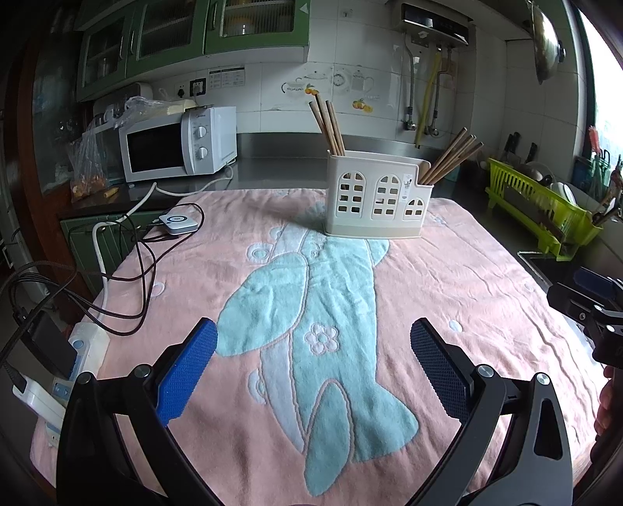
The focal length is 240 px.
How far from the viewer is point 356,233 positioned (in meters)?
0.42

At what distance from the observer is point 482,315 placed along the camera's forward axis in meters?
0.27

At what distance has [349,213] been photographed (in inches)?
15.94

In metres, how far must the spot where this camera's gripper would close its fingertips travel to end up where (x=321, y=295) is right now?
0.17

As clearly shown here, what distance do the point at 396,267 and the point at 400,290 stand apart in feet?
0.17

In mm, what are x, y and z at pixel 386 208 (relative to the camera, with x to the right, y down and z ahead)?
(125, -75, 401)

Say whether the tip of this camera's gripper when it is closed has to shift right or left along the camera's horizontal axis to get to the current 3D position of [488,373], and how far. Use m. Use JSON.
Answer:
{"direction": "right", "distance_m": 0.062}

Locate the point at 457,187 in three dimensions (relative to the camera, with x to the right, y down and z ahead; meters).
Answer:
(0.634, -0.283, 0.898)

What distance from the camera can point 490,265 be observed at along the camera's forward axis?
0.37 metres

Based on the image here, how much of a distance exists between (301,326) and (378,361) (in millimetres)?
93

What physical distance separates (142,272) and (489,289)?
21.74 inches

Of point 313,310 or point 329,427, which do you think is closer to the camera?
point 329,427

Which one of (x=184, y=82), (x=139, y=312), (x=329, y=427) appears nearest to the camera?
(x=329, y=427)

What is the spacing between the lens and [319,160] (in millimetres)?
1028

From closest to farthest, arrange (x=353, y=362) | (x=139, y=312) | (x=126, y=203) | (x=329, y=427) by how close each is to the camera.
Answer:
1. (x=329, y=427)
2. (x=353, y=362)
3. (x=139, y=312)
4. (x=126, y=203)

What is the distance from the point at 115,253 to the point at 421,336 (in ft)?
3.40

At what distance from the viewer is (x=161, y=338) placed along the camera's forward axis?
8.66 inches

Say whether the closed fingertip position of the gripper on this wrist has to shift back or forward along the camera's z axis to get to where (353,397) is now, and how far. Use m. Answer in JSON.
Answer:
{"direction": "forward", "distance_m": 0.060}

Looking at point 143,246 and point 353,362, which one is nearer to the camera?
point 353,362

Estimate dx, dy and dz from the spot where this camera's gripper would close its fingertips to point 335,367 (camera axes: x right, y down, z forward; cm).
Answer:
(2.2, 8.0, 8.8)

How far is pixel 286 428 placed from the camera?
0.533 ft

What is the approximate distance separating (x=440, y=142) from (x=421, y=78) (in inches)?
14.16

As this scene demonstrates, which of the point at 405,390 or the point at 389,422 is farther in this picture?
the point at 405,390

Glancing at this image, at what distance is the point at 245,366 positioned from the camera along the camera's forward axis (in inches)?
8.32

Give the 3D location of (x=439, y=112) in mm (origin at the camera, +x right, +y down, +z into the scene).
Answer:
(642, -716, 960)

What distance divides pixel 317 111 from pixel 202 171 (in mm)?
606

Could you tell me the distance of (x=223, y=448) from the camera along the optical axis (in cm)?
13.7
